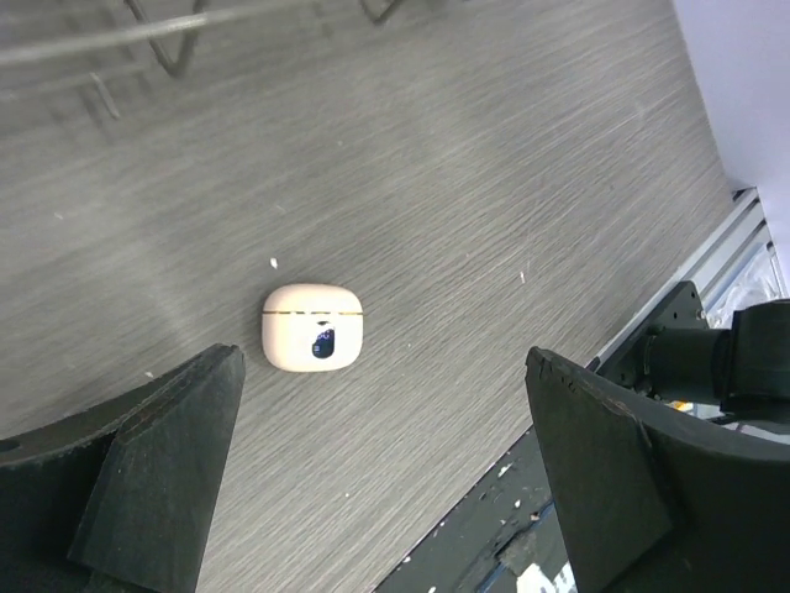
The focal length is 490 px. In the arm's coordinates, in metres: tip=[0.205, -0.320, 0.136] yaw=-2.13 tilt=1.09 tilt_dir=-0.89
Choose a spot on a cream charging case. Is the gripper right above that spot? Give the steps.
Cream charging case: at (311, 326)
Going straight down, the gripper lands at: (274, 358)
Error right in the picture ≈ 0.015 m
Error up in the picture ≈ 0.015 m
Picture right, in the arm's axes = (cos(yaw), sin(yaw)) = (cos(-2.13), sin(-2.13)) = (-0.531, -0.848)
Picture up, in the arm's axes = (-sin(yaw), cos(yaw)) = (0.848, -0.531)
Move = error right * picture right + error up * picture up = 0.015 * (-0.531, -0.848) + 0.015 * (0.848, -0.531) = (0.005, -0.021) m
Goal = tip + move = (0.205, -0.320) + (0.005, -0.021) = (0.210, -0.341) m
Distance to move = sqrt(0.005^2 + (-0.021)^2) = 0.022 m
Lined up (within 0.02 m)? 0.022 >= 0.02, so no
